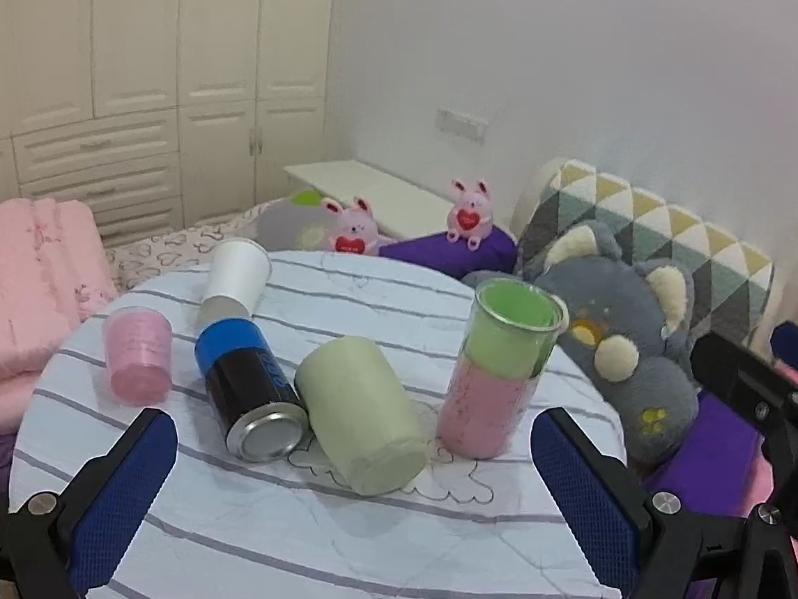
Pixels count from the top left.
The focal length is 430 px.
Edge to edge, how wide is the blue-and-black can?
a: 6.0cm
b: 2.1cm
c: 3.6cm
a
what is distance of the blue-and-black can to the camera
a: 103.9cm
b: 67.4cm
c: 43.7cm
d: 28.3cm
d
